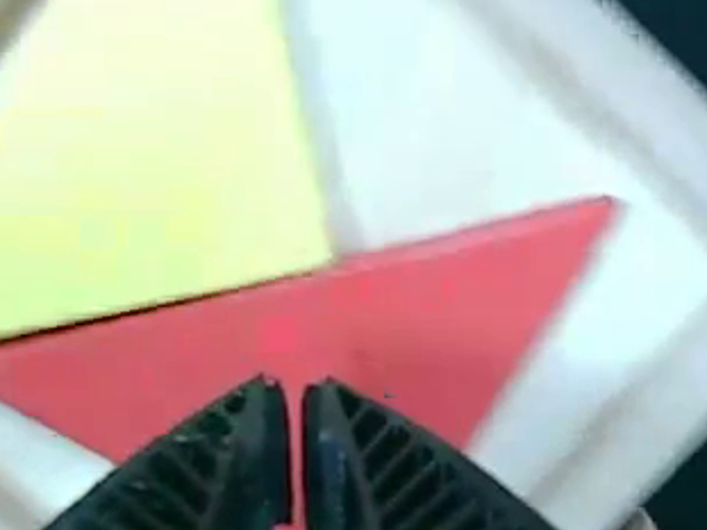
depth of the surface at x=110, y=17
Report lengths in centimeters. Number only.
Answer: 14.1
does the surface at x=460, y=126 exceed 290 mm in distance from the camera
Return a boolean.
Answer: False
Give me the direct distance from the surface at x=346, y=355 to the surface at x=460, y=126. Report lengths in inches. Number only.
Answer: 1.5
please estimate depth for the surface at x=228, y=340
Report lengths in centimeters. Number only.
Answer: 15.0
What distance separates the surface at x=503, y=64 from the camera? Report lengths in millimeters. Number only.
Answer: 145
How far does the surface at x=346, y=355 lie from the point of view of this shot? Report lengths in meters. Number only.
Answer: 0.152
